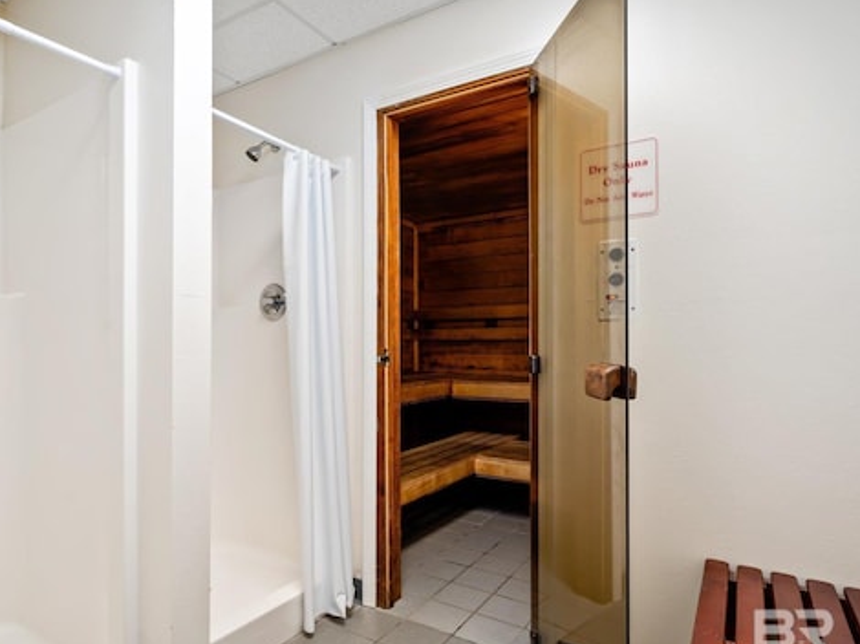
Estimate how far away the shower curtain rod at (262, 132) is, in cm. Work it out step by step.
Edges: (211, 109), (300, 151)
Actual size ≈ 37.6 cm
Apparent size = √((300 - 211)² + (151 - 109)²) = 98 px
Focal length ≈ 530 px
Depth = focal length · actual size / apparent size = 530 · 37.6 / 98 = 203.3 cm
